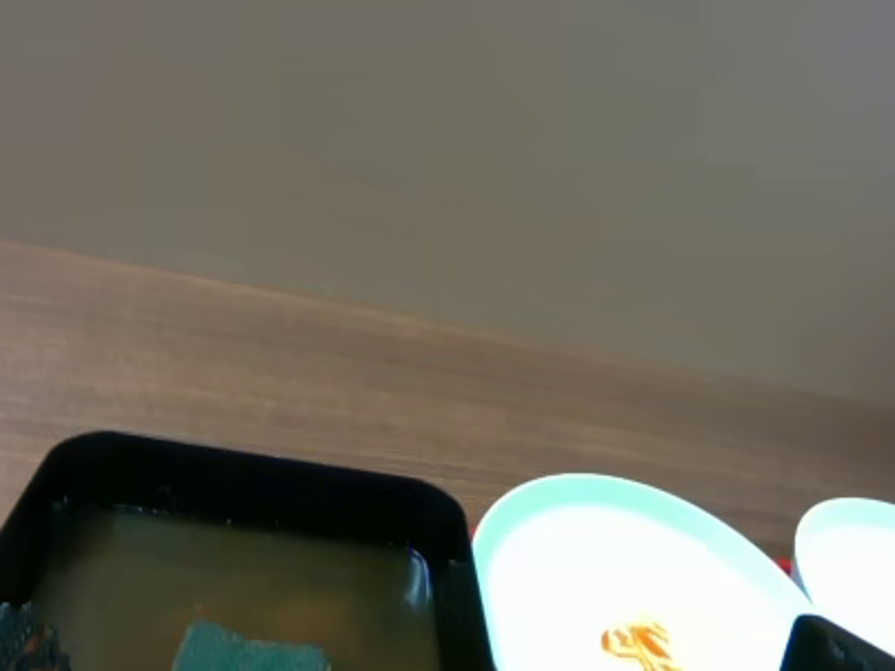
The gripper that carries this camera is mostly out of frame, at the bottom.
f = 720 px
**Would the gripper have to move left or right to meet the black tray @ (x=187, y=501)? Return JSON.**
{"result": "left"}

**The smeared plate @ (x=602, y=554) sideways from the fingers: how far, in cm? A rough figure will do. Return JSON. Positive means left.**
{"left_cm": -9}

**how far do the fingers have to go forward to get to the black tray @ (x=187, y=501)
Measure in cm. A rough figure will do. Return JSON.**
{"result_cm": 21}

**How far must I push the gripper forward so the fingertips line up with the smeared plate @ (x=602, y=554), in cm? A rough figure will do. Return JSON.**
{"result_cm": 23}

